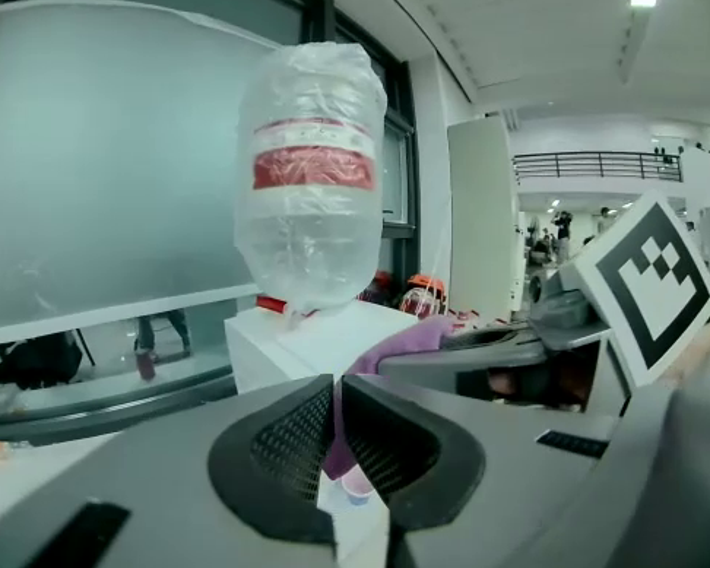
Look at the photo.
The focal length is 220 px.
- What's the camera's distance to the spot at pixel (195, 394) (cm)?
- The camera is 66.0 cm from the spot at pixel (195, 394).
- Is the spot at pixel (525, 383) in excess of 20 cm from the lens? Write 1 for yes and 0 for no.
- 0
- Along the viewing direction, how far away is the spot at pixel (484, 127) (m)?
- 1.182 m from the camera.
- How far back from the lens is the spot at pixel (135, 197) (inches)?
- Roughly 18.4 in.
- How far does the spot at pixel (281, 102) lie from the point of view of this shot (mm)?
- Somewhere near 233 mm.
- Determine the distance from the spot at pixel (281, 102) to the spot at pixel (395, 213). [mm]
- 1407 mm or so.
